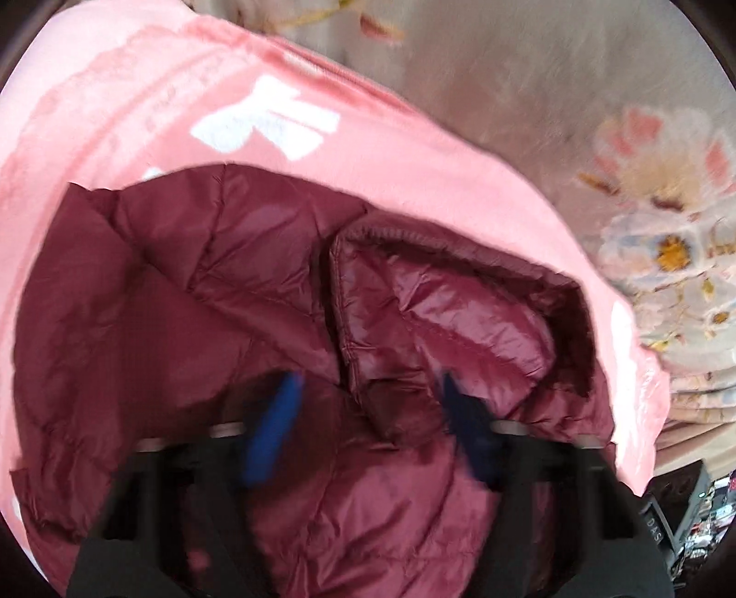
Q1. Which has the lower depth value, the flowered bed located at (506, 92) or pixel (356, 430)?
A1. pixel (356, 430)

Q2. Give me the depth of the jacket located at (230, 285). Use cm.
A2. 12.2 cm

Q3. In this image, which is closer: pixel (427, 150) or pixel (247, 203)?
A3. pixel (247, 203)

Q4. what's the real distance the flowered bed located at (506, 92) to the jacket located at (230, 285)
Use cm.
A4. 25.4 cm

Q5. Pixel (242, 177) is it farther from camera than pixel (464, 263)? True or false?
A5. false

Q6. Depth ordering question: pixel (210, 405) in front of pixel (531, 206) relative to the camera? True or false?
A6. true

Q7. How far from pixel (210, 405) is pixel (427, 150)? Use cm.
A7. 25.2 cm

